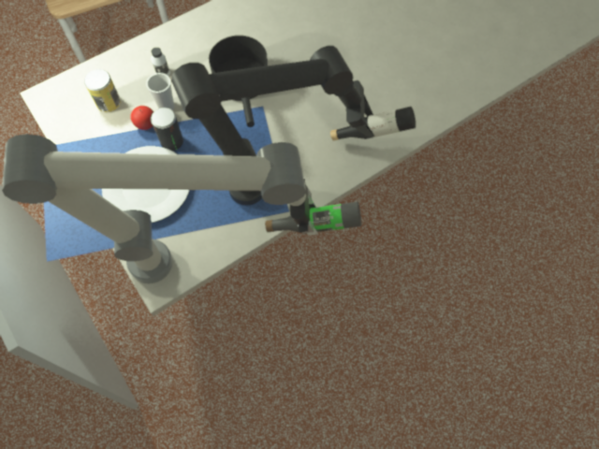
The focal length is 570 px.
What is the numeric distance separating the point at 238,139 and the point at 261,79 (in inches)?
6.83

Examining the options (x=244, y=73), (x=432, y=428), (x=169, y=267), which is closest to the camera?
(x=244, y=73)

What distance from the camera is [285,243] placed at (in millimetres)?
2232

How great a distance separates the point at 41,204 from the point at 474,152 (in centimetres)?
181.7

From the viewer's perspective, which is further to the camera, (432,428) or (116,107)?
(432,428)

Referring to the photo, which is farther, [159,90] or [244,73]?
[159,90]

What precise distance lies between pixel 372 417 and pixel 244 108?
114.8 centimetres

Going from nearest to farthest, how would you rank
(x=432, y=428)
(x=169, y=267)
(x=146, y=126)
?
(x=169, y=267) < (x=146, y=126) < (x=432, y=428)

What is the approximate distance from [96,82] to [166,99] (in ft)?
0.631

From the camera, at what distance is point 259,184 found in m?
1.075

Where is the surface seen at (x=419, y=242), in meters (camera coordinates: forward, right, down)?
(2.237, 0.476, 0.072)

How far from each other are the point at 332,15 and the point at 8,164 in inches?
47.21

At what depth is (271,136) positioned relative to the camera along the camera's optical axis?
64.23 inches

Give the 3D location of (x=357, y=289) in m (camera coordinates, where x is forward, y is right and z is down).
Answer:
(2.154, 0.219, 0.248)

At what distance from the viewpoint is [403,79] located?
171.9 centimetres

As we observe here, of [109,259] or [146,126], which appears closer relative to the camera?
[146,126]

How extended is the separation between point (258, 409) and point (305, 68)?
1238 mm

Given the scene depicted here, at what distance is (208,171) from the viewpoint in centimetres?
104.2

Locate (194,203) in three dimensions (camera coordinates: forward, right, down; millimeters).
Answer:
(1538, -287, -57)

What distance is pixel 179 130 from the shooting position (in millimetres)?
1558

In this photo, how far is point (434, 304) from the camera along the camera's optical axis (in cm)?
213.1

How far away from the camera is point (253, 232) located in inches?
59.20

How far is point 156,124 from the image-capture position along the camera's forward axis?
149.8cm
